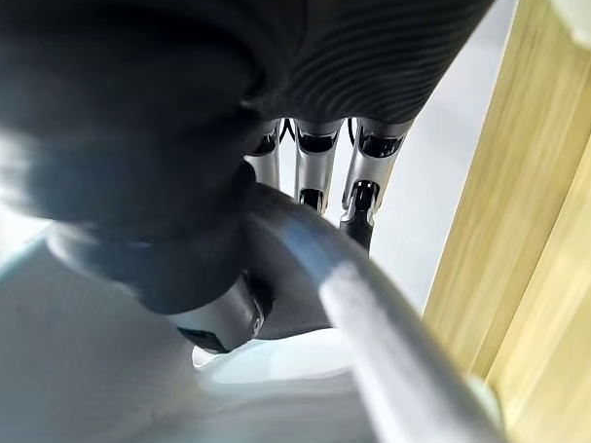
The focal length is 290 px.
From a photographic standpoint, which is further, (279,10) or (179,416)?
(179,416)

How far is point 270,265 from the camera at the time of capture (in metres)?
0.087

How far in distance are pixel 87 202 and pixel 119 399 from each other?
0.277ft

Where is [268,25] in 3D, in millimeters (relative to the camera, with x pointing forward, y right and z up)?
(46, -4, 30)

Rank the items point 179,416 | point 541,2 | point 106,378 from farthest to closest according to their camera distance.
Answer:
point 541,2, point 179,416, point 106,378

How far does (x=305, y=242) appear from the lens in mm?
74

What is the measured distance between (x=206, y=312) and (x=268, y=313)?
0.025 meters

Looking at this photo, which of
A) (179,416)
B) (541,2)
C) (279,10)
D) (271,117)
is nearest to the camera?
(279,10)

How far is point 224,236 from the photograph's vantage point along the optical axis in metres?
0.071

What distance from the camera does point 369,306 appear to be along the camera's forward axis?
0.063 metres

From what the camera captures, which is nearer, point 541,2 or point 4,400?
point 4,400

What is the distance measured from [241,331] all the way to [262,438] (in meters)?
0.075

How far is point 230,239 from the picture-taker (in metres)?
0.074

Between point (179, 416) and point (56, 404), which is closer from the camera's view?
point (56, 404)

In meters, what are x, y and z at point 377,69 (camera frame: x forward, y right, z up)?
(0.066, 0.018, 0.033)

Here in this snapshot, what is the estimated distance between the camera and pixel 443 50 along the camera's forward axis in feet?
0.218

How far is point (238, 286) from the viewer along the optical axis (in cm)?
8.3

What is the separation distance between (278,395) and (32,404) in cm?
9.6

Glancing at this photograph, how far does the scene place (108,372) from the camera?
0.093 metres

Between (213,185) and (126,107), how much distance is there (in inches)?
0.85

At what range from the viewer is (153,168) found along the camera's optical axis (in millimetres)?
51

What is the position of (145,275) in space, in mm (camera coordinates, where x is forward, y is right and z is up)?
(63, -33, -12)
